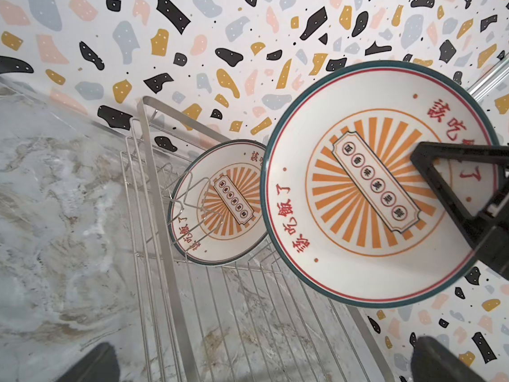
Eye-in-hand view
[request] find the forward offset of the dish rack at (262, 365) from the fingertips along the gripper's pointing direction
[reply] Around 19.1 cm forward.
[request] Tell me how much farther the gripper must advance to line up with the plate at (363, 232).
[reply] 13.3 cm.
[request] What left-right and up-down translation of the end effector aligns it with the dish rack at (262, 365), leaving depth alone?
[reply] 0.3 cm left and 28.9 cm down to line up with the dish rack at (262, 365).
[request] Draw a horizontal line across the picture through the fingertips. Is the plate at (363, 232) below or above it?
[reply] In the picture, the plate at (363, 232) is above the fingertips.
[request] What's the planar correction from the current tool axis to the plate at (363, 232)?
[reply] The in-plane displacement from the gripper axis to the plate at (363, 232) amounts to 7.8 cm right and 5.0 cm down.
